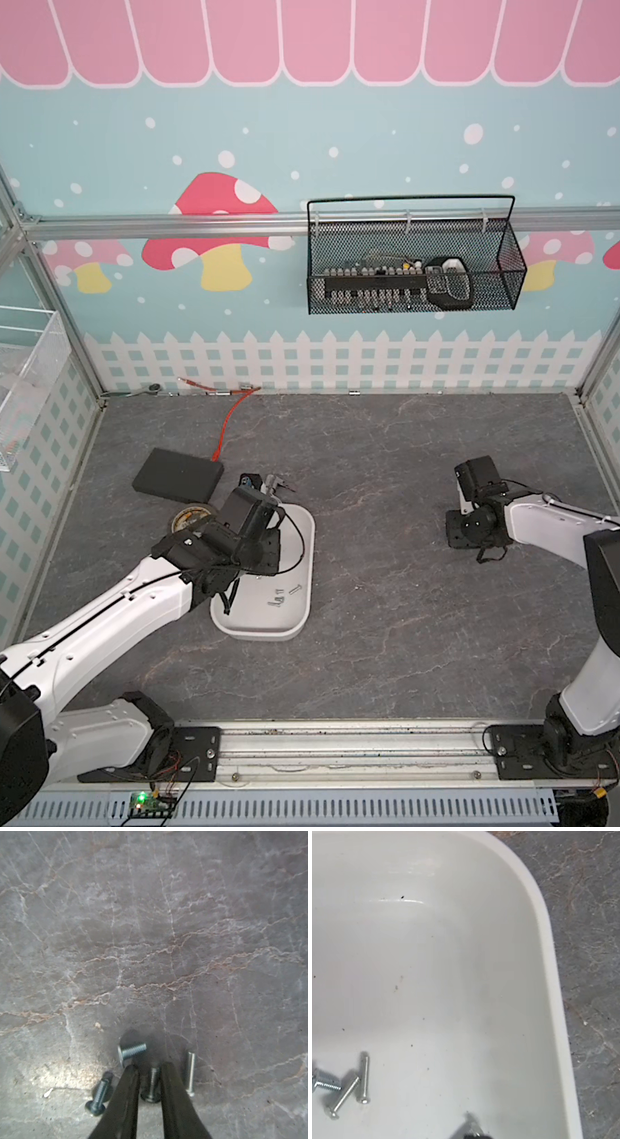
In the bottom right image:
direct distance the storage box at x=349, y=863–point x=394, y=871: 1.0 in
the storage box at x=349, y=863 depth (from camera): 6.8 in
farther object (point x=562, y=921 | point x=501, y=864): point x=562, y=921
